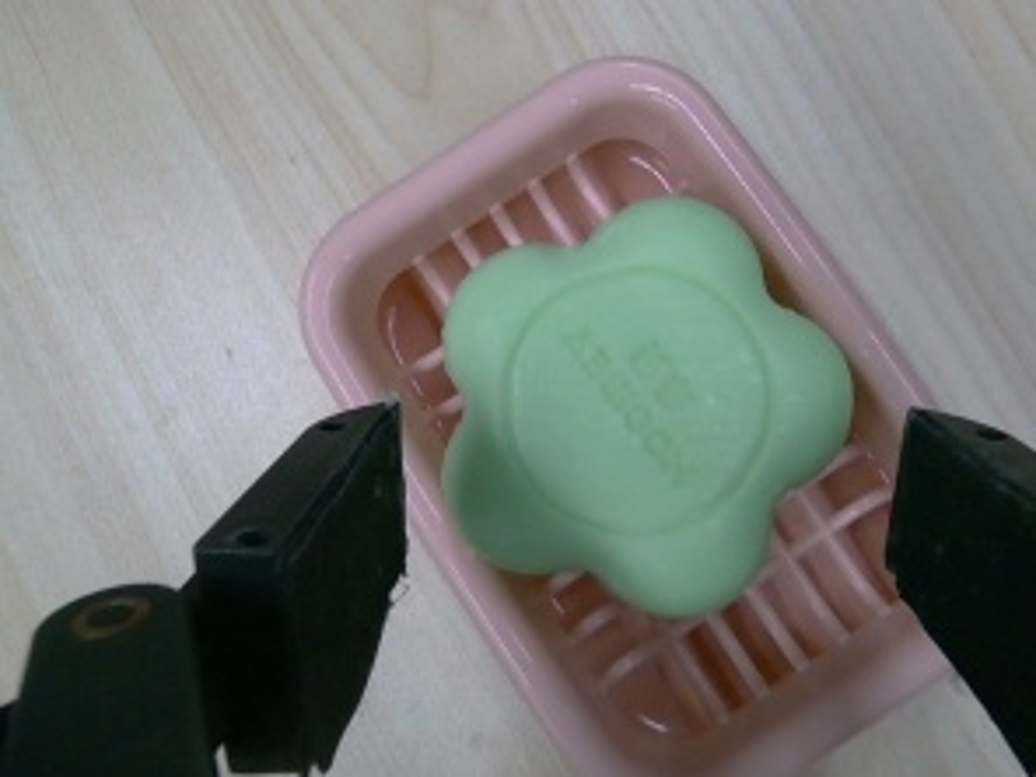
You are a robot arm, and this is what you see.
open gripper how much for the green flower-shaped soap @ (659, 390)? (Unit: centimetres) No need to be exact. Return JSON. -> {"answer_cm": 6}
